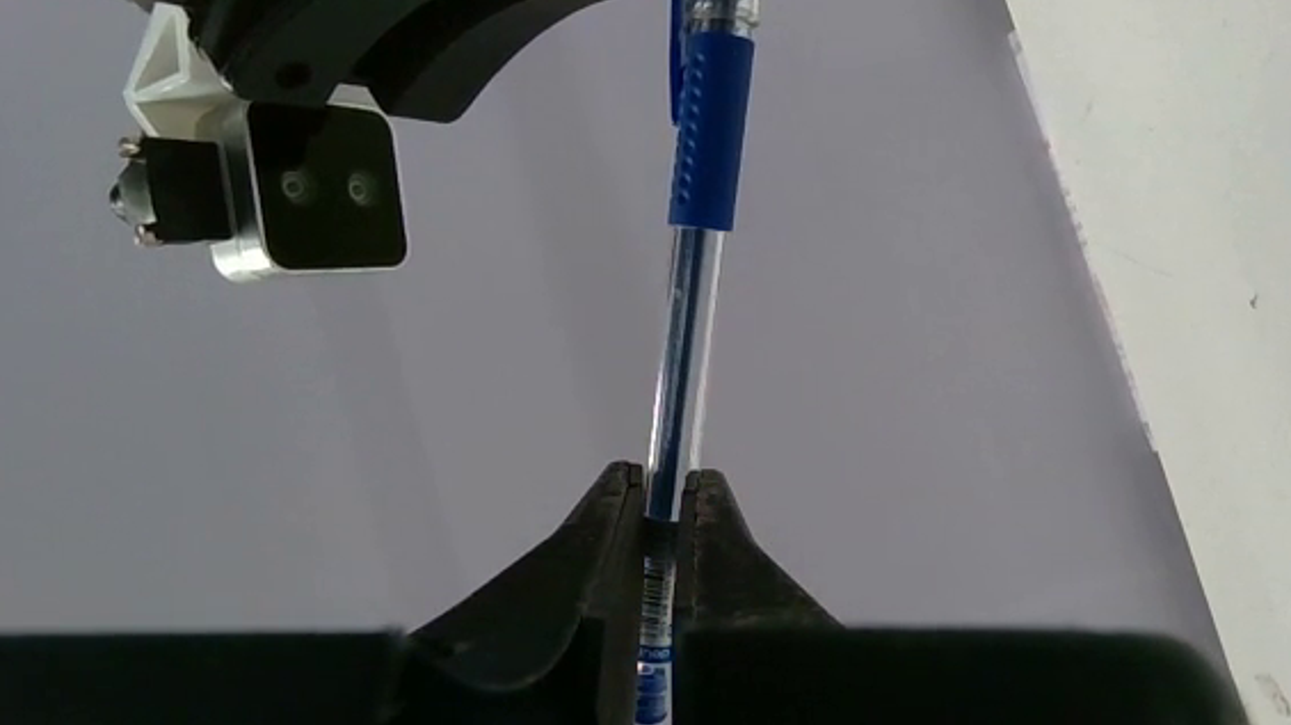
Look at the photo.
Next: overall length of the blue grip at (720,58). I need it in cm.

~2.9 centimetres

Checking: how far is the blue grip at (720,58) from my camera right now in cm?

~13.4 centimetres

